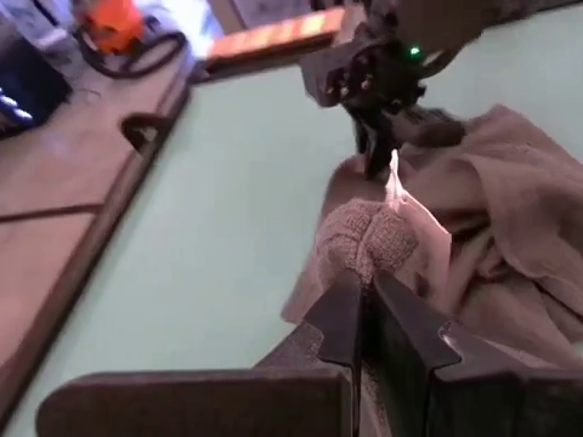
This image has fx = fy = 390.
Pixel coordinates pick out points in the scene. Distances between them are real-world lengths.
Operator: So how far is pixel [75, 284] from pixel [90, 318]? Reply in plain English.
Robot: Around 0.065 meters, point to point.
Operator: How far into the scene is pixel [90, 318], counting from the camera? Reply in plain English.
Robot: About 0.497 meters.
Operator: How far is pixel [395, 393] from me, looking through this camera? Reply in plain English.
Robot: I'd say 0.076 meters.
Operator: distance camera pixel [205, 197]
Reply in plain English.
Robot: Its depth is about 0.563 meters.
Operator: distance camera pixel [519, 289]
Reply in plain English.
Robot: Close to 0.290 meters.
